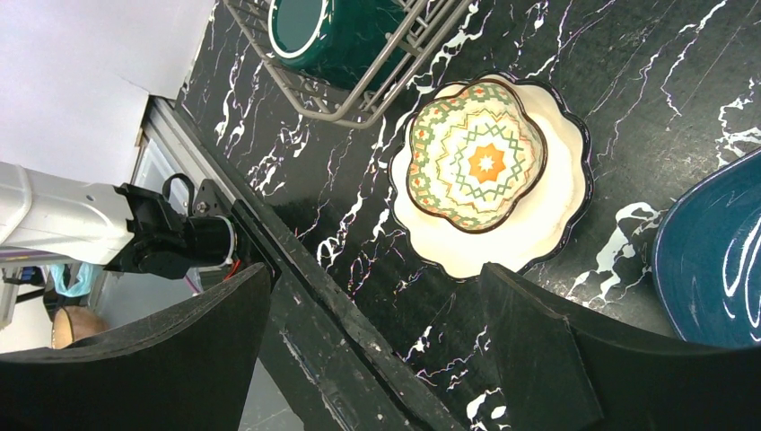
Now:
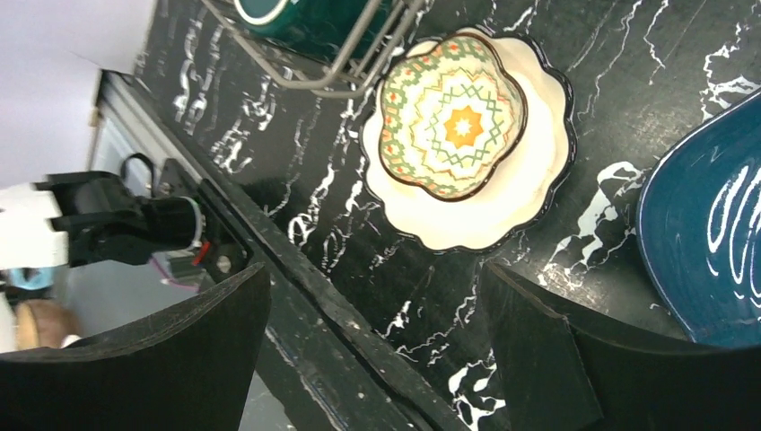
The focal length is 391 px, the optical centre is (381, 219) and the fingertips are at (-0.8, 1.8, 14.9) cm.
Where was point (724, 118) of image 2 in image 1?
[739, 166]
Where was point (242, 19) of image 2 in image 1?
[275, 53]
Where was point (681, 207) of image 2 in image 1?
[697, 249]
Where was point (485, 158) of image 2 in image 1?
[506, 193]
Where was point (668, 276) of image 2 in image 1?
[684, 315]
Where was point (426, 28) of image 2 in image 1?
[454, 70]
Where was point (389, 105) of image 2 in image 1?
[418, 141]
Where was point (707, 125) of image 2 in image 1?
[723, 171]
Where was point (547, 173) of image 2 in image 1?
[566, 210]
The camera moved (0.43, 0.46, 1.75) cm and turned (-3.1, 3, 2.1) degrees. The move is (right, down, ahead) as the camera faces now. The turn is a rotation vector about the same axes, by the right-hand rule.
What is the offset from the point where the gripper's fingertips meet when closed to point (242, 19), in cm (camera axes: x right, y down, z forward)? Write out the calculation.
Match in image 1: (275, 53)
Lens distortion: too large to triangulate
Estimated depth ≈ 27.1 cm
Right of the camera ≈ -9.7 cm
Down from the camera ≈ -14.0 cm
From the fingertips = (right, down, depth) - fingertips = (-9.7, -14.0, 27.1) - (-0.8, 1.8, 14.9) = (-8.9, -15.8, 12.2) cm
Between the fingers? no
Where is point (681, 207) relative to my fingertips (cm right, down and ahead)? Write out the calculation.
Match in image 1: (697, 249)
Lens distortion: small
Without the rotation = (697, 249) rotated by (3.1, -3, -2.1) degrees = (664, 216)
Disparity in x = 664 - 681 = -17 px
Pixels from centre = 664 - 381 = 283 px
Depth = (focal length * move right - pixels from centre * move ahead) / disparity = (391 * 0.43 - 283 * 1.75) / (-17) = (168.13 - 495.25) / (-17) = -327.12 / (-17) = 19.2 cm
Right of the camera ≈ 15.0 cm
Down from the camera ≈ -0.6 cm
From the fingertips = (right, down, depth) - fingertips = (15.0, -0.6, 19.2) - (-0.8, 1.8, 14.9) = (15.8, -2.4, 4.3) cm
Between the fingers? no
